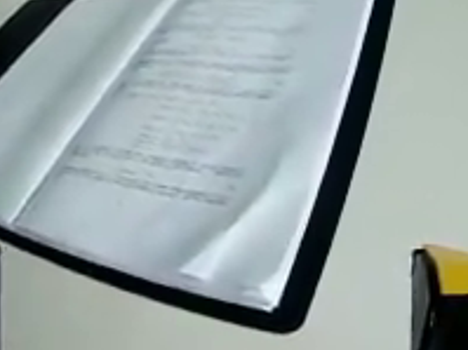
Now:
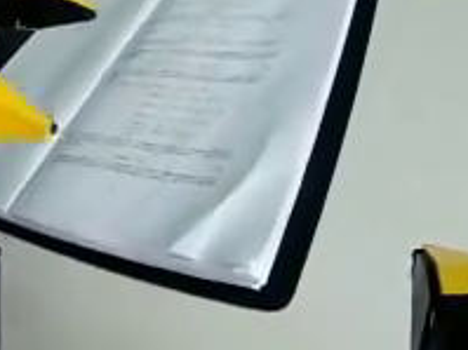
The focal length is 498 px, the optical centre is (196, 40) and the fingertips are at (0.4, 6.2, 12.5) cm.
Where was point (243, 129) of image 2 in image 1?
[256, 147]
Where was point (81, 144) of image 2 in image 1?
[88, 156]
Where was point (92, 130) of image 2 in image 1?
[100, 142]
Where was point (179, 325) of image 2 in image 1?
[187, 343]
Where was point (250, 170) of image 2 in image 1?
[263, 190]
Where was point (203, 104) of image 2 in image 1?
[213, 119]
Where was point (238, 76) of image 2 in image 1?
[250, 91]
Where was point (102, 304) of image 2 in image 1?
[107, 316]
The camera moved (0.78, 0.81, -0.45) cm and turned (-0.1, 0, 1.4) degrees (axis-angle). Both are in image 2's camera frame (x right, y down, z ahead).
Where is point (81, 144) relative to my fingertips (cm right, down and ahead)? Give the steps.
Same point in image 1: (88, 156)
Lens distortion: small
Corrected for the turn = (88, 156) rotated by (0.1, 0, -1.4) degrees = (91, 158)
Parallax in y = 158 - 144 = 14 px
Pixels from centre = 158 - 40 = 118 px
Depth = (focal length * move down - pixels from centre * move ahead) / parallax = (498 * 0.81 - 118 * (-0.45)) / 14 = (403.38 - (-53.1)) / 14 = 456.48 / 14 = 32.6 cm
Right of the camera: about -7.8 cm
Down from the camera: about 7.0 cm
Offset = (right, down, depth) - fingertips = (-7.8, 7.0, 32.6) - (0.4, 6.2, 12.5) = (-8.2, 0.8, 20.1) cm
Between the fingers? no
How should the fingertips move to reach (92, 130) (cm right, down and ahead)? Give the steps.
Same point in image 1: (100, 142)
Lens distortion: too large to triangulate
Depth: about 33.5 cm
Right of the camera: about -7.2 cm
Down from the camera: about 6.2 cm
Offset = (right, down, depth) - fingertips = (-7.2, 6.2, 33.5) - (0.4, 6.2, 12.5) = (-7.6, 0.0, 21.0) cm
Between the fingers? no
